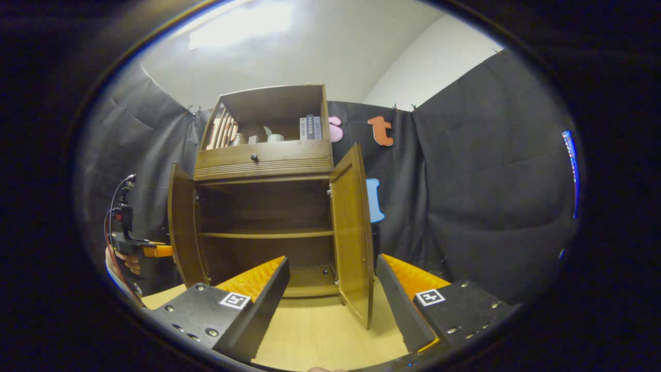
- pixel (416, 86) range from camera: 50.8in
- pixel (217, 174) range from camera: 19.8in
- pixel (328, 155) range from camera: 23.9in
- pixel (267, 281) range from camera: 4.0in
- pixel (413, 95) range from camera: 53.4in
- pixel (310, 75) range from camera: 79.1in
